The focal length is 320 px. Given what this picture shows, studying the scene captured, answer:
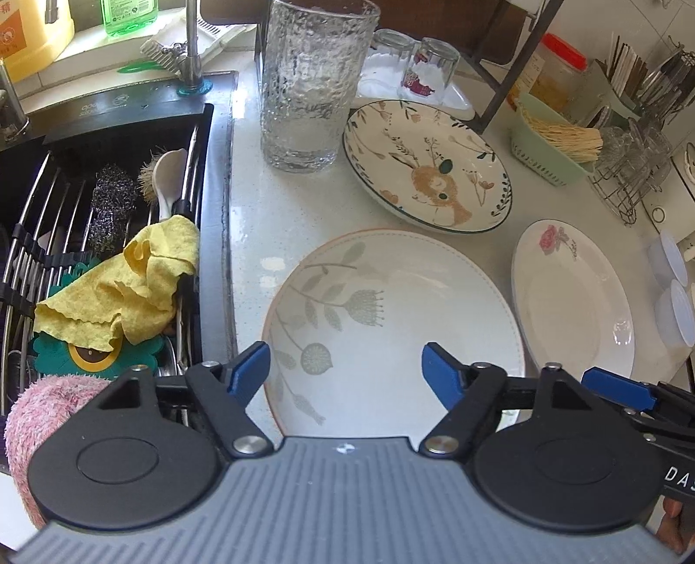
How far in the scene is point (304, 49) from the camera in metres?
0.18

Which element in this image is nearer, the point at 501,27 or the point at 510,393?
the point at 510,393

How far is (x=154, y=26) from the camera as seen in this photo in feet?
1.02

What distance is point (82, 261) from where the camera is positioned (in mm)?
278

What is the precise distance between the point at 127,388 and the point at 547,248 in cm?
37.0

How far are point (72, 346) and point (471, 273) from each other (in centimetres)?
38.1

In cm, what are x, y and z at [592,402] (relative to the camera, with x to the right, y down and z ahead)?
(6.9, 3.7, 6.8)

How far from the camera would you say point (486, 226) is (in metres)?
0.28

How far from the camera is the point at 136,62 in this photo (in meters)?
0.33

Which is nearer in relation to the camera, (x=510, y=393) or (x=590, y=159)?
(x=510, y=393)

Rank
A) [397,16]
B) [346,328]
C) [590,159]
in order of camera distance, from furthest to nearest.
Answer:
[590,159] > [397,16] > [346,328]

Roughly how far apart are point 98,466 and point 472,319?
0.25 meters

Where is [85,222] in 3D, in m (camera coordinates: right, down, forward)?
(-0.321, -0.063, 0.302)

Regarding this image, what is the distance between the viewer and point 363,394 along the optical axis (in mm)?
217

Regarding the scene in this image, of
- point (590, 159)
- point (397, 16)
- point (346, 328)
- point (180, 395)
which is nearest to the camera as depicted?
point (180, 395)

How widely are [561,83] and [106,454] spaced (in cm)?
64.2

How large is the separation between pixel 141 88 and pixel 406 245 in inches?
15.19

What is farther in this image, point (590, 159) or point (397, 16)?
point (590, 159)

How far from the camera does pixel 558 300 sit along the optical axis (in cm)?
29.0

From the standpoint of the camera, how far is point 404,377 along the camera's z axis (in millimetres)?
228

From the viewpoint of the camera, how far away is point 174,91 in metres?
0.32

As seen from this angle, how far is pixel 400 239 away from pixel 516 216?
186mm

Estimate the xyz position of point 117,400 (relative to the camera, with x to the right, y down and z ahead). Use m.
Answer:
(-0.066, 0.036, 0.071)
